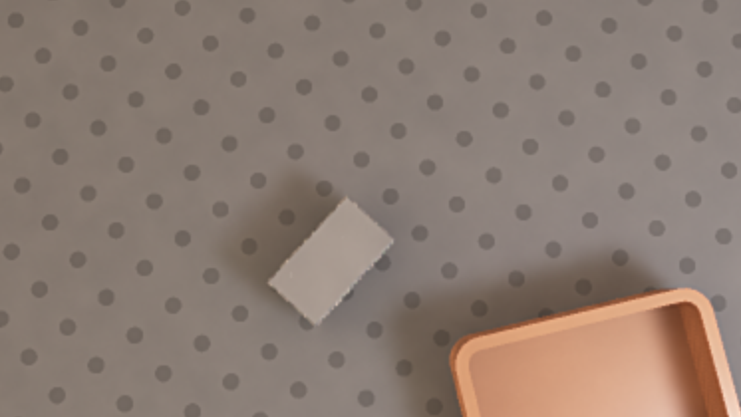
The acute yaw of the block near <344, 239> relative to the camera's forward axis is 47°.
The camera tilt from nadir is 6°.
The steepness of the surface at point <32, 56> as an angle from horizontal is 0°.
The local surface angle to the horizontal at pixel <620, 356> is 0°.
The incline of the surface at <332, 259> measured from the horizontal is 0°.
